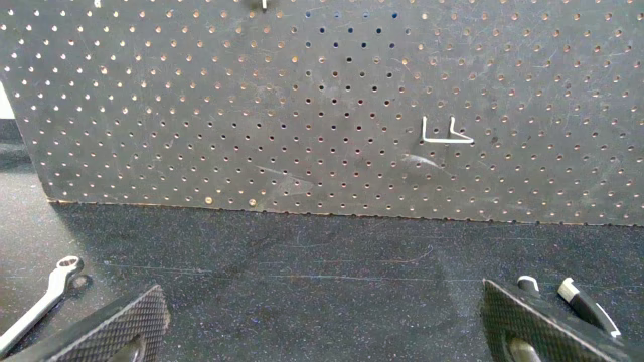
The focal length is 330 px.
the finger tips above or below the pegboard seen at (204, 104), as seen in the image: below
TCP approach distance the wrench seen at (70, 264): 158 millimeters
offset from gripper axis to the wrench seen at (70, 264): left: 248 millimeters; down: 138 millimeters
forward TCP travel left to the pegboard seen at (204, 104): 255 millimeters
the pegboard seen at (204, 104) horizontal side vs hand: left
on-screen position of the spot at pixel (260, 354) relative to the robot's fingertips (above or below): below
